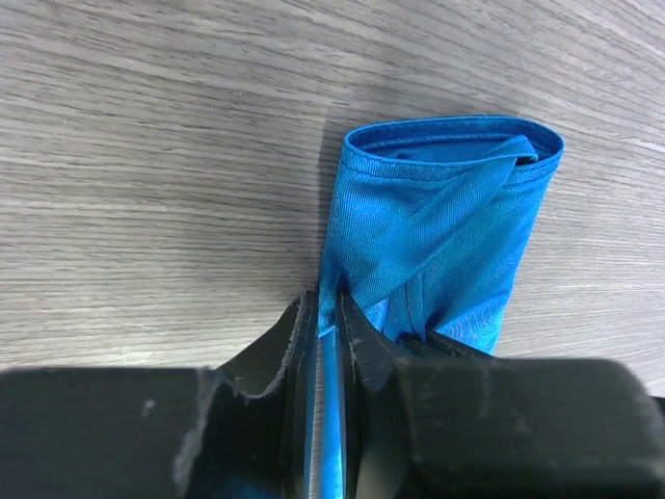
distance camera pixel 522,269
0.206 m
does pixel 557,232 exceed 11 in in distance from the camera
no
